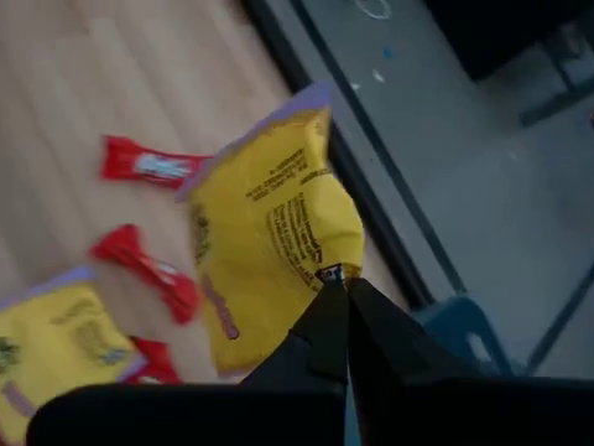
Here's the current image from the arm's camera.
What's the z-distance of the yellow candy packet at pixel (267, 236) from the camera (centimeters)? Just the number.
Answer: 12.0
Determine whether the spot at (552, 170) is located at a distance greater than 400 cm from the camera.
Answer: No
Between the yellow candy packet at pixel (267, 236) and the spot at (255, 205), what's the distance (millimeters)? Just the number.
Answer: 10
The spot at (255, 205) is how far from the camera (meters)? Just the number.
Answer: 0.123
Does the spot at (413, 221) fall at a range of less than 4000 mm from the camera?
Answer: Yes
